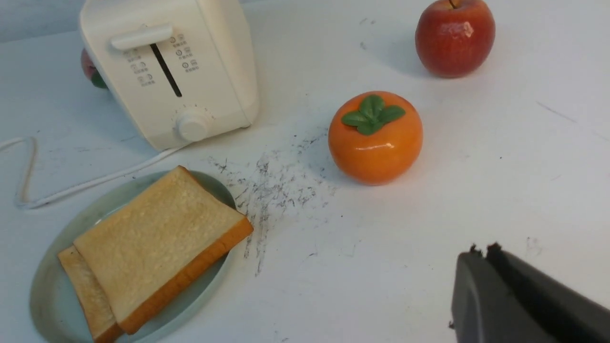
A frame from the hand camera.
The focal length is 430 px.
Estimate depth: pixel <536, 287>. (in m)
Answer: 0.091 metres
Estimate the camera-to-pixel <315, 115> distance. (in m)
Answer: 0.480 metres
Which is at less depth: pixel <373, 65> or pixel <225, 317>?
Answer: pixel <225, 317>
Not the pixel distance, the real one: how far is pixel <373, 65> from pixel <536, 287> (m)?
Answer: 0.464 metres
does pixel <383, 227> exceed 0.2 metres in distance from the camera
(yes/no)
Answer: yes
